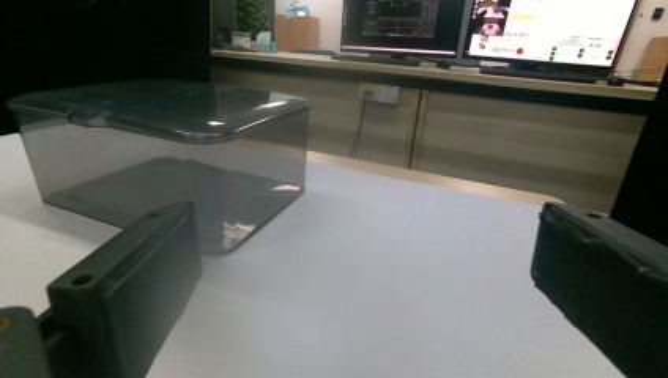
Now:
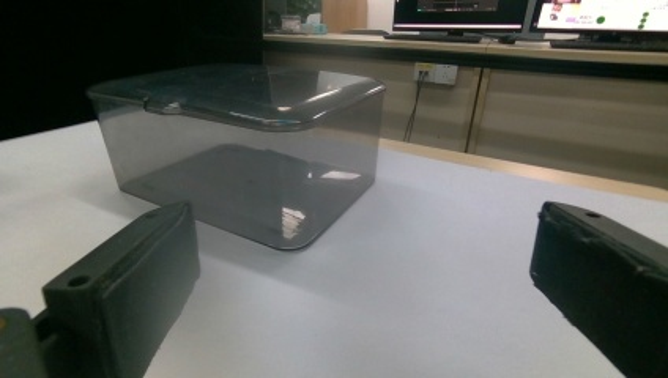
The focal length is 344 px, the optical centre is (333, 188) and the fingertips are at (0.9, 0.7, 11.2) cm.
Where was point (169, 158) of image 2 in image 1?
[96, 169]
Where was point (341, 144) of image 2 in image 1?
[267, 156]
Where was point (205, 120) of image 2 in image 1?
[131, 133]
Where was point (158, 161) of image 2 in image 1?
[84, 172]
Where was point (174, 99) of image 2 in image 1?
[99, 112]
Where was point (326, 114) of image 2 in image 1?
[248, 127]
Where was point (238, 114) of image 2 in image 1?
[162, 127]
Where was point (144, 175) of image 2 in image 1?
[70, 187]
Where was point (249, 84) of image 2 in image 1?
[179, 99]
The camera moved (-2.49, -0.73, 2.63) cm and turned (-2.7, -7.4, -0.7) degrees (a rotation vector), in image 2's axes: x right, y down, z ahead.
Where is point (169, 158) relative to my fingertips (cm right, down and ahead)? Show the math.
In image 1: (96, 169)
Lens distortion: small, but the shift is too small to rely on once the turn is undone
Estimated depth ≈ 27.7 cm
Right of the camera = (x - centre x) * depth / focal length = (169 - 333) * 27.7 / 344 = -13.2 cm
Down from the camera = (y - centre y) * depth / focal length = (158 - 188) * 27.7 / 344 = -2.4 cm
From the fingertips = (right, down, depth) - fingertips = (-13.2, -2.4, 27.7) - (0.9, 0.7, 11.2) = (-14.1, -3.1, 16.5) cm
Is that point where the fingertips would close? no
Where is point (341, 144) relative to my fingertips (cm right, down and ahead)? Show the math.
In image 1: (267, 156)
Lens distortion: small
With the camera's turn undone = (267, 156) rotated by (2.7, 7.4, 0.7) degrees = (312, 140)
Parallax in x = 312 - 341 = -29 px
Pixels from centre = 312 - 333 = -21 px
Depth = (focal length * move right - pixels from centre * move ahead) / parallax = (344 * (-2.49) - (-21) * 2.63) / (-29) = (-856.56 - (-55.23)) / (-29) = -801.33 / (-29) = 27.6 cm
Right of the camera = (x - centre x) * depth / focal length = (341 - 333) * 27.6 / 344 = 0.6 cm
Down from the camera = (y - centre y) * depth / focal length = (144 - 188) * 27.6 / 344 = -3.5 cm
From the fingertips = (right, down, depth) - fingertips = (0.6, -3.5, 27.6) - (0.9, 0.7, 11.2) = (-0.3, -4.2, 16.4) cm
Is that point where the fingertips would close? no
